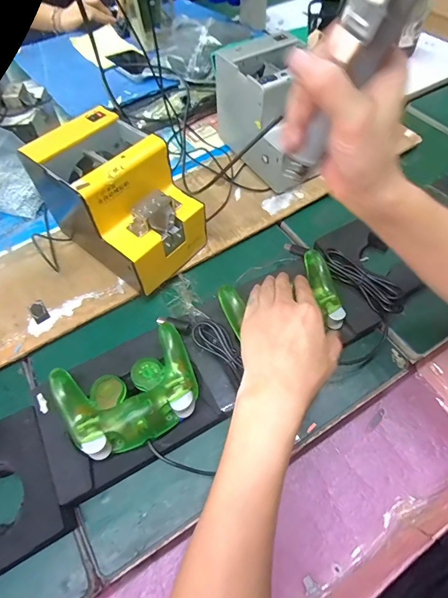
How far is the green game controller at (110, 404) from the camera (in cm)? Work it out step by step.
Endpoints: (63, 420), (192, 365)
True size ≈ 14.4 cm
Size in the image = √((192 - 63)² + (420 - 365)²) = 140 px
Focal length ≈ 340 px
Depth = focal length × true size / size in the image = 340 × 14.4 / 140 = 35.0 cm
